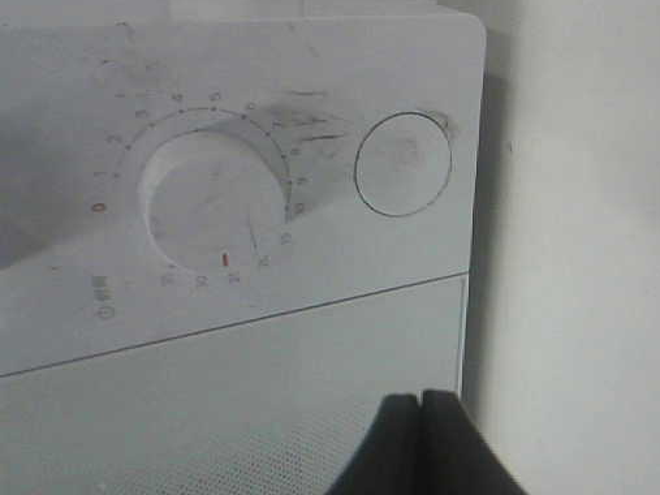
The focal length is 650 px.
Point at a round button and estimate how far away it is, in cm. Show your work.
Position in the image: (404, 160)
Edge pixels: (403, 113), (403, 215)
Size in the image = 215 − 113 = 102 px
True size ≈ 3.4 cm
Depth = focal length × true size / size in the image = 650 × 3.4 / 102 = 21.7 cm
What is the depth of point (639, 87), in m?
0.179
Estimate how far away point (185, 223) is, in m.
0.173
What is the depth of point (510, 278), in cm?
25.4
